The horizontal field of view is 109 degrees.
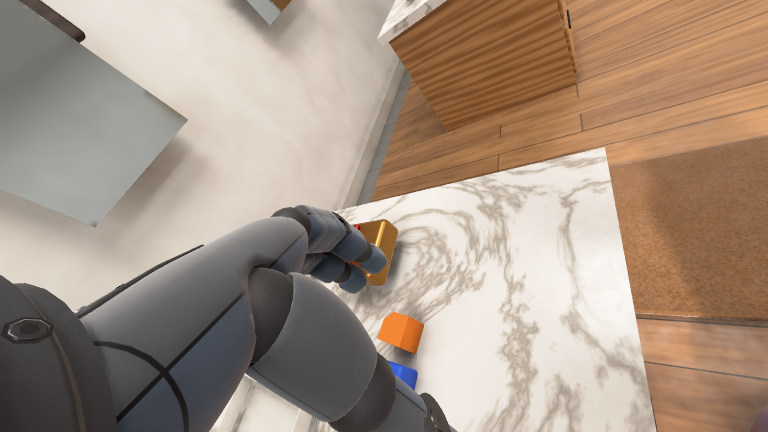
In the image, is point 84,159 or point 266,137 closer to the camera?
point 84,159

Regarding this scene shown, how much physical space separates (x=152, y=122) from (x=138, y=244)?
59.0 cm

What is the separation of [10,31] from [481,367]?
1.864 m

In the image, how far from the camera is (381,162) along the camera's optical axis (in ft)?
8.184

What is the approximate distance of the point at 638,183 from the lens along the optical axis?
107.8 centimetres

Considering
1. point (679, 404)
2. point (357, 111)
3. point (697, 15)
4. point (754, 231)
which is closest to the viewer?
point (679, 404)

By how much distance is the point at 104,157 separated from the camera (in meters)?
1.164

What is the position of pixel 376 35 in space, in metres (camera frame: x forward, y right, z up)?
(3.120, -0.085, 2.038)

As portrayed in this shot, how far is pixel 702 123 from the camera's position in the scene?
1076 mm

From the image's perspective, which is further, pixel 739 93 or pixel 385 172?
pixel 385 172

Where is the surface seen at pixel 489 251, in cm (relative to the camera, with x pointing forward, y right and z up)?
(42.5, 16.2, -5.5)

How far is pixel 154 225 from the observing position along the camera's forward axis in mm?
1400

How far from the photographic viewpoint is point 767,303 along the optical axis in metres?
0.737

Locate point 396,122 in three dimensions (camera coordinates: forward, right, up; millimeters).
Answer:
(2686, 122, 909)

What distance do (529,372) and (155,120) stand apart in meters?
1.723

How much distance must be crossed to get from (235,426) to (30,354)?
0.736 m

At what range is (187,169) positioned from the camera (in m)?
1.544

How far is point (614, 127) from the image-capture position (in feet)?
4.228

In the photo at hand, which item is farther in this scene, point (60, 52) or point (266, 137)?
point (266, 137)

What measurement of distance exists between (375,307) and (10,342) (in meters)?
0.501

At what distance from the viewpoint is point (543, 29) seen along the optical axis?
1.382 m

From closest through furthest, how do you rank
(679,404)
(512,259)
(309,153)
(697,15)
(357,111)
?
(512,259) < (679,404) < (697,15) < (309,153) < (357,111)

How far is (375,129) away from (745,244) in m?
2.429
